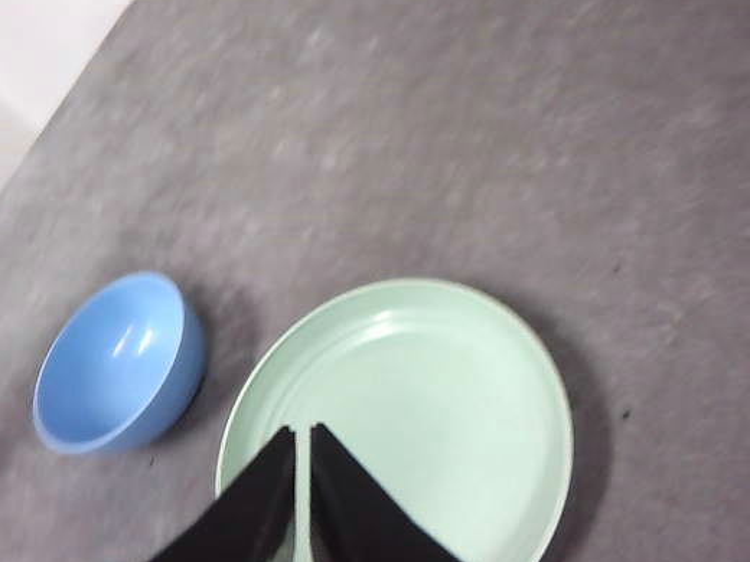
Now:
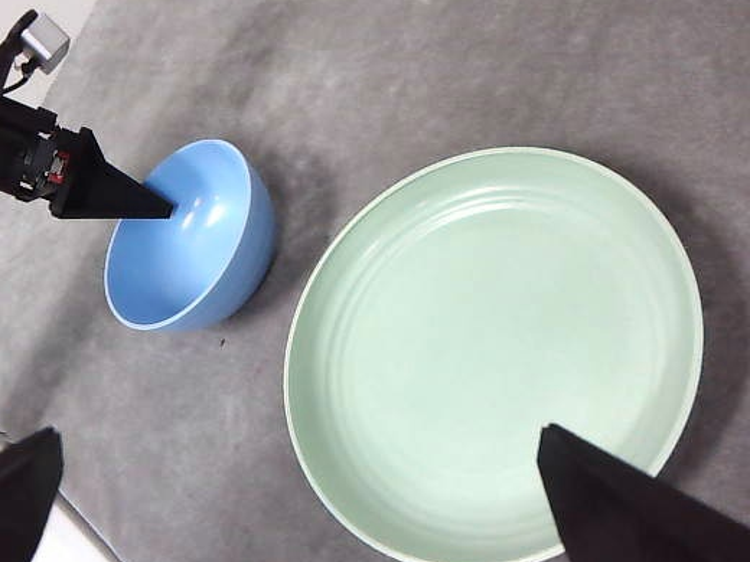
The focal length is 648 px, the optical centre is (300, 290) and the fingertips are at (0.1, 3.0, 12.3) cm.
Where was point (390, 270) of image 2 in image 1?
[310, 386]
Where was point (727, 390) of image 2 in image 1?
[596, 474]
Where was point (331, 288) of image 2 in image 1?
[259, 403]
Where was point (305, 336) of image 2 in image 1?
[235, 450]
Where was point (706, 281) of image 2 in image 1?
[570, 386]
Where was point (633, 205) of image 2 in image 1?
[508, 324]
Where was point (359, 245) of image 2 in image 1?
[283, 364]
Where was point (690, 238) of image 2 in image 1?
[555, 350]
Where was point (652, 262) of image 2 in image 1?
[526, 373]
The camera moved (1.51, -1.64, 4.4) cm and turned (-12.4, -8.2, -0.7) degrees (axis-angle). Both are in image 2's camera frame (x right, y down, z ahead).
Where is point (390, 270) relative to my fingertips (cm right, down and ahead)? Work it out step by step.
Same point in image 1: (310, 386)
Lens distortion: small
Without the rotation = (310, 386) rotated by (12.4, 8.2, 0.7) degrees = (403, 246)
Shift in y = 246 - 270 = -24 px
Pixels from centre = 246 - 290 = -44 px
Depth = (focal length * move down - pixels from centre * move ahead) / shift = (648 * (-1.64) - (-44) * 4.4) / (-24) = (-1062.72 - (-193.6)) / (-24) = -869.12 / (-24) = 36.2 cm
Right of the camera = (x - centre x) * depth / focal length = (390 - 300) * 36.2 / 648 = 5.0 cm
Down from the camera = (y - centre y) * depth / focal length = (270 - 290) * 36.2 / 648 = -1.1 cm
Offset = (right, down, depth) - fingertips = (5.0, -1.1, 36.2) - (0.1, 3.0, 12.3) = (4.9, -4.1, 23.9) cm
Between the fingers? no
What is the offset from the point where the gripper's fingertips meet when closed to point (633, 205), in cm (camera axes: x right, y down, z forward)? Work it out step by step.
Same point in image 1: (508, 324)
Lens distortion: small
Without the rotation = (508, 324) rotated by (12.4, 8.2, 0.7) degrees = (620, 184)
Shift in y = 184 - 205 = -21 px
Pixels from centre = 184 - 290 = -106 px
Depth = (focal length * move down - pixels from centre * move ahead) / shift = (648 * (-1.64) - (-106) * 4.4) / (-21) = (-1062.72 - (-466.4)) / (-21) = -596.32 / (-21) = 28.4 cm
Right of the camera = (x - centre x) * depth / focal length = (633 - 300) * 28.4 / 648 = 14.6 cm
Down from the camera = (y - centre y) * depth / focal length = (205 - 290) * 28.4 / 648 = -3.7 cm
Offset = (right, down, depth) - fingertips = (14.6, -3.7, 28.4) - (0.1, 3.0, 12.3) = (14.5, -6.7, 16.1) cm
Between the fingers? no
